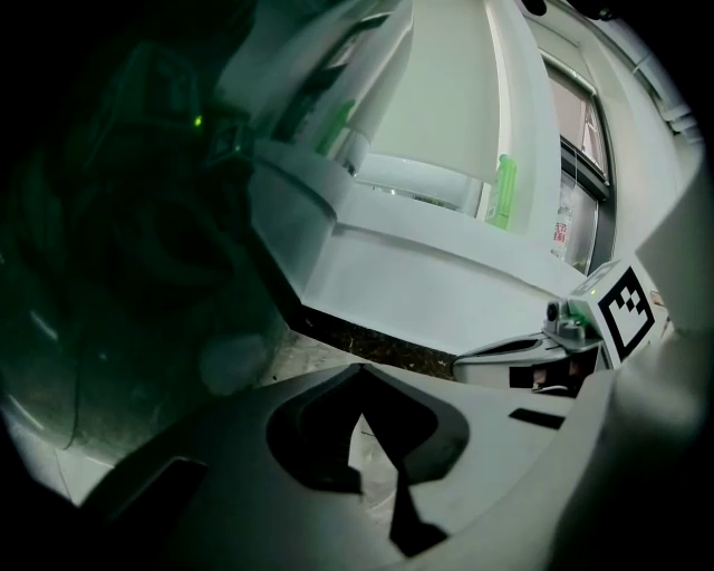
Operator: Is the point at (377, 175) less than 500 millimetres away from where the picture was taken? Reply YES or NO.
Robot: NO
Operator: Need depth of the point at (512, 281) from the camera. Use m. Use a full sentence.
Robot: The point at (512, 281) has a depth from the camera of 0.323 metres.
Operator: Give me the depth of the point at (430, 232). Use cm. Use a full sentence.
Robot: The distance from the camera to the point at (430, 232) is 34.7 centimetres.
